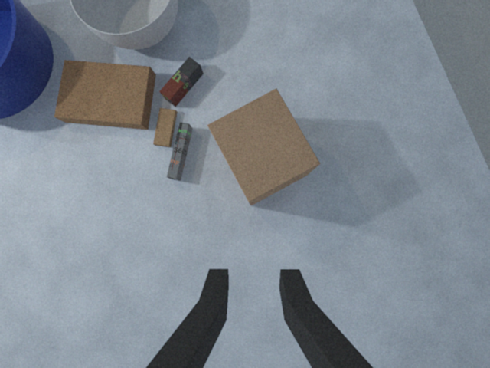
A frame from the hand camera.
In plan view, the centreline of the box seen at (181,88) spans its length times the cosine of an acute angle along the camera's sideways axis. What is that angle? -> Approximately 51 degrees
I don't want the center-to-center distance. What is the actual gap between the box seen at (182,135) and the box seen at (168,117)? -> Approximately 1 cm
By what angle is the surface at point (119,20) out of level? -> Approximately 1 degree
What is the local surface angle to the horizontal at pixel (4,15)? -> Approximately 0 degrees
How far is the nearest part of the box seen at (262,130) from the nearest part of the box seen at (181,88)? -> Approximately 8 cm
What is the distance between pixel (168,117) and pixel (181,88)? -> Approximately 4 cm
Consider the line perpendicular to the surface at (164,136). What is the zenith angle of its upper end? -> Approximately 0 degrees
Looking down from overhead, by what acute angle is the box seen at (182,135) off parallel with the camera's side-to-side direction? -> Approximately 78 degrees
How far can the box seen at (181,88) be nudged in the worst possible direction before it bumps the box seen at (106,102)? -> Approximately 2 cm
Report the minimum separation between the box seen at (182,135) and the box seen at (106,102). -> Approximately 5 cm
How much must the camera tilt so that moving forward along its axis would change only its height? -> Approximately 7 degrees
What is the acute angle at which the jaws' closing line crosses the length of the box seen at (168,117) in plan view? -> Approximately 82 degrees
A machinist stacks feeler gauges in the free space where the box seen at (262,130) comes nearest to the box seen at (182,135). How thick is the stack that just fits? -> Approximately 4 cm
